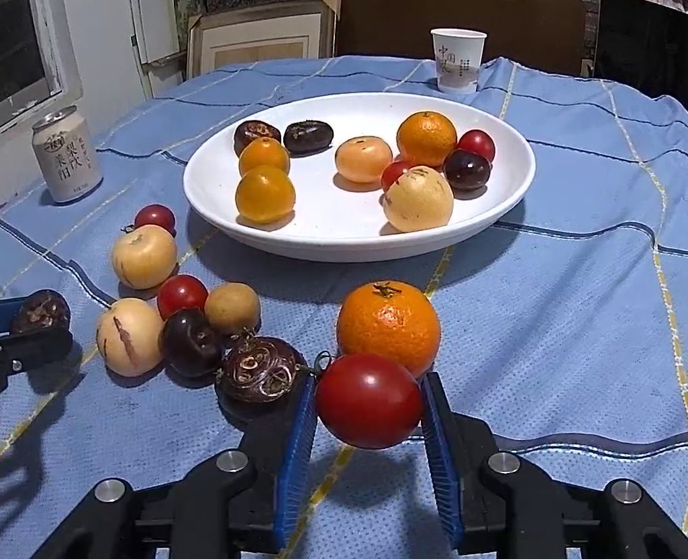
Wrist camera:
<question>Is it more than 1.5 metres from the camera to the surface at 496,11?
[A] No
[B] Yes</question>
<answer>A</answer>
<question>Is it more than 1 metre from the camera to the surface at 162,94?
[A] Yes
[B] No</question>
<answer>B</answer>
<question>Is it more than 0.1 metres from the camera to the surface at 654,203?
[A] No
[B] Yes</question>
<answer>B</answer>
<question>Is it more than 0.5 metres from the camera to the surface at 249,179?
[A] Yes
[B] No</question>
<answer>B</answer>
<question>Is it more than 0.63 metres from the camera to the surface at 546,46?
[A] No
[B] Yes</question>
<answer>B</answer>
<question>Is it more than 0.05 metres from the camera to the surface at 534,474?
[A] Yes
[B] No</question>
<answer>A</answer>
